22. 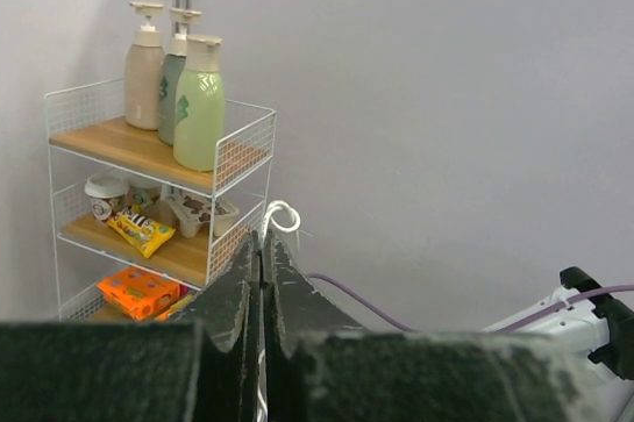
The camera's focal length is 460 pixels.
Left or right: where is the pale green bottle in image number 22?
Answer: left
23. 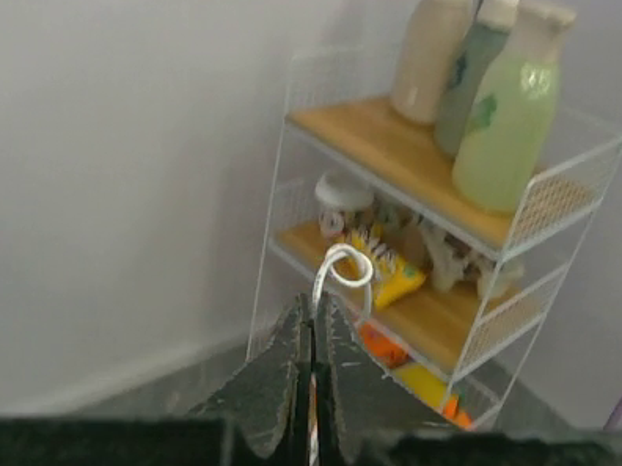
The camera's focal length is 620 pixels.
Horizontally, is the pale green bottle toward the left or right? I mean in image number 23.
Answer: right
